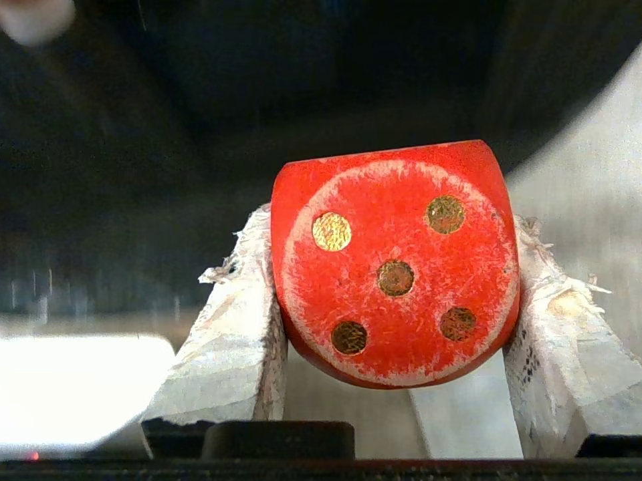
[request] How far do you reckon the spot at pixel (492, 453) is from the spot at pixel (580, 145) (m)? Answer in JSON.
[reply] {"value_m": 0.514}
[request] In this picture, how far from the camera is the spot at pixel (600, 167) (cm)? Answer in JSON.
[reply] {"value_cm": 68.1}
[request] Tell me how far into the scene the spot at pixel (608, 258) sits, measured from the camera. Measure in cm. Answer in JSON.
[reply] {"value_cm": 63.7}
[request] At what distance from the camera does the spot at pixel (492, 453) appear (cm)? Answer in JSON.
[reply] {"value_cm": 57.7}
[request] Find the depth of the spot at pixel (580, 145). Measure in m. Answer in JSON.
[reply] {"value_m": 0.696}
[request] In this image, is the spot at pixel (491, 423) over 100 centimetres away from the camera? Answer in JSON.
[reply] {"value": false}
